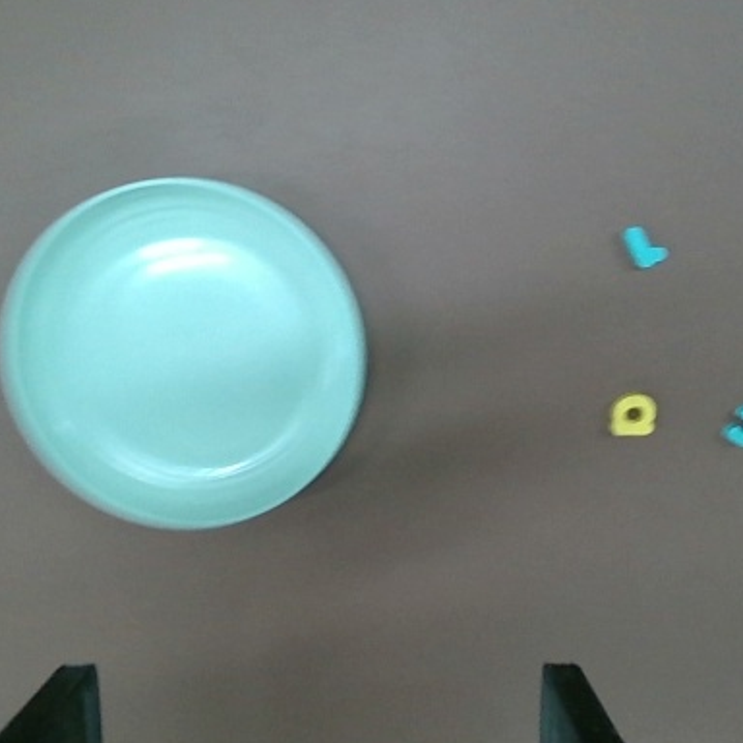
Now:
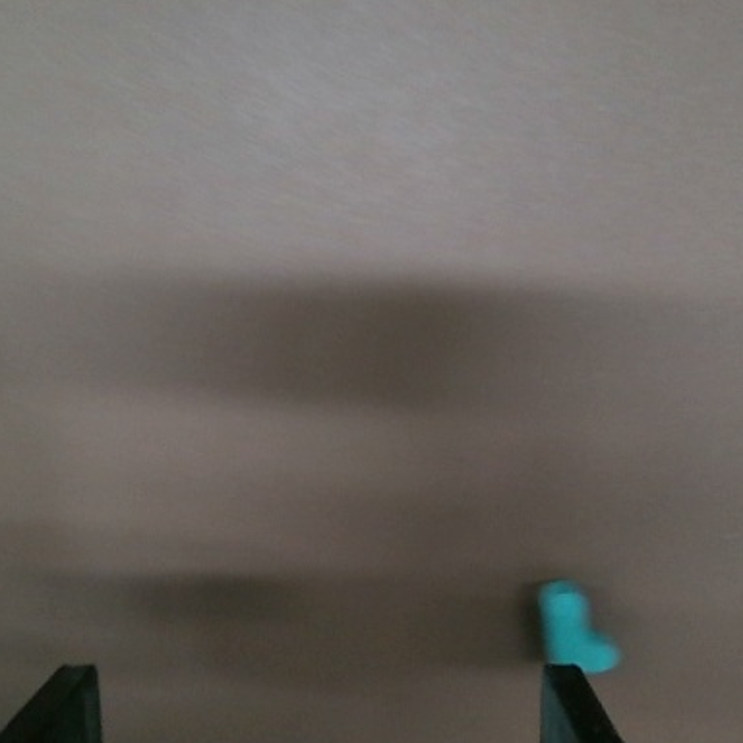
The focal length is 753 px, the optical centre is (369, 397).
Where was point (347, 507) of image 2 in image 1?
[517, 224]
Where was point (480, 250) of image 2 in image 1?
[537, 85]
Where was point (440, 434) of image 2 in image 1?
[547, 174]
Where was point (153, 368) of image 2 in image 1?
[413, 190]
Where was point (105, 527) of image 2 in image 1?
[412, 274]
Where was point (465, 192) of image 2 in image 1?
[522, 62]
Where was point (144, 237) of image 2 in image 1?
[392, 132]
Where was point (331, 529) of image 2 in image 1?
[513, 237]
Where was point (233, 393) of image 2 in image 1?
[451, 189]
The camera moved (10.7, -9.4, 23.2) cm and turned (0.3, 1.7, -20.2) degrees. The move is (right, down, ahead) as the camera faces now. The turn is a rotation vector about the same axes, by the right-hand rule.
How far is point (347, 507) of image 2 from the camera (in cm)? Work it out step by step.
In image 1: (517, 224)
Lens distortion: small
Corrected for the turn = (517, 224) rotated by (-0.3, -1.7, 20.2) degrees = (544, 287)
Shift in y = 287 - 507 = -220 px
Pixels from centre = 287 - 397 = -110 px
Depth = (focal length * move down - pixels from centre * move ahead) / shift = (753 * (-9.4) - (-110) * 23.2) / (-220) = (-7078.2 - (-2552)) / (-220) = -4526.2 / (-220) = 20.6 cm
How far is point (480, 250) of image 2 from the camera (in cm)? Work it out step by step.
In image 1: (537, 85)
Lens distortion: small
Corrected for the turn = (537, 85) rotated by (-0.3, -1.7, 20.2) degrees = (609, 165)
Shift in x = 609 - 480 = 129 px
Pixels from centre = 609 - 369 = 240 px
Depth = (focal length * move right - pixels from centre * move ahead) / shift = (753 * 10.7 - 240 * 23.2) / 129 = (8057.1 - 5568) / 129 = 2489.1 / 129 = 19.3 cm
